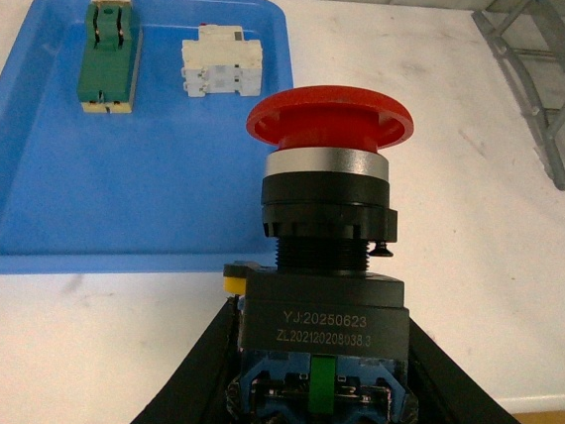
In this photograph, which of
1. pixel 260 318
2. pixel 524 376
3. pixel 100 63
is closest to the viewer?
pixel 260 318

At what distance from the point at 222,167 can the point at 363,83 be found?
0.196 m

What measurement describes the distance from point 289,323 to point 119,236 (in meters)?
0.273

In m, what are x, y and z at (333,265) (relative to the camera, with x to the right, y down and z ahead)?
(0.010, 0.010, 0.077)

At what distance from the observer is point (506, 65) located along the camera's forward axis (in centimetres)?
48.8

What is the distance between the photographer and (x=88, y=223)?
1.022 feet

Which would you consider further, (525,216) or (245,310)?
(525,216)

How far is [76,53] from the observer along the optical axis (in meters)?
0.404

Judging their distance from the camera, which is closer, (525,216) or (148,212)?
(148,212)

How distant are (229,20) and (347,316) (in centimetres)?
44.6

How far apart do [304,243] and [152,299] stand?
0.793ft

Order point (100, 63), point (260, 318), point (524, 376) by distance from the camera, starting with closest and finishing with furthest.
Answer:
point (260, 318) → point (524, 376) → point (100, 63)

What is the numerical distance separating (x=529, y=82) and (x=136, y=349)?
48.5 cm

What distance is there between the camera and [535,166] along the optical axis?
1.359 feet

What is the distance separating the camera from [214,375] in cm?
6.8

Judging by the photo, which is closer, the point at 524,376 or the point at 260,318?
the point at 260,318

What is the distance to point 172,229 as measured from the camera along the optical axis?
0.318 metres

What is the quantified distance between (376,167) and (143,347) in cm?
24.8

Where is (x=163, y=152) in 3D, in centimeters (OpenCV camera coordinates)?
(-10.8, -5.4, 35.4)

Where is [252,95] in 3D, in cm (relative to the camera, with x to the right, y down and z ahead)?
(-3.1, -11.8, 40.1)

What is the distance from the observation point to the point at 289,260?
78mm

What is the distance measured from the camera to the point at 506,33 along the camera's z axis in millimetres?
498

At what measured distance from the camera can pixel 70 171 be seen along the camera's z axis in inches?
13.11
